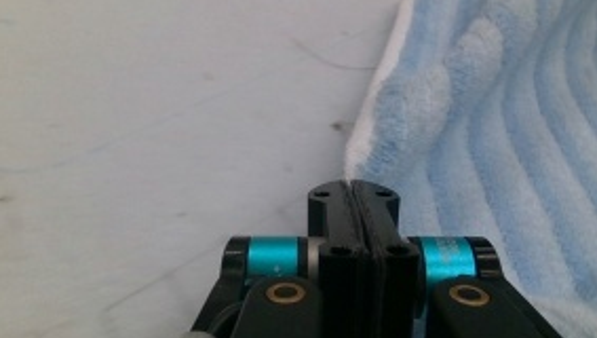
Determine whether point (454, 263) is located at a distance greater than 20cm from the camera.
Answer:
No
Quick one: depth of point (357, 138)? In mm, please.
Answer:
Around 143mm.
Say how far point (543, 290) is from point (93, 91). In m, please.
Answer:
Around 0.168m, point to point.
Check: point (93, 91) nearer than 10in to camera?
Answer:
Yes
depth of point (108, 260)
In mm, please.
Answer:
Somewhere near 134mm.
